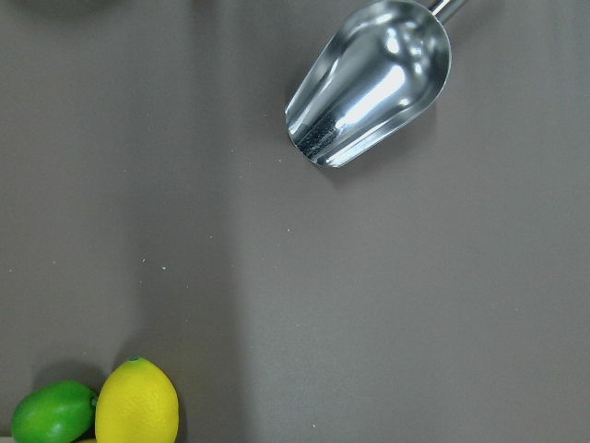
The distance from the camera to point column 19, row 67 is 38.3 centimeters.
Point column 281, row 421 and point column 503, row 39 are 39.6 centimeters apart.
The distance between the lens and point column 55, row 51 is 38.2 centimeters.
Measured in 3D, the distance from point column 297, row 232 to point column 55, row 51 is 27.1 centimeters.
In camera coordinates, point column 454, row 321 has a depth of 38.5 centimeters.
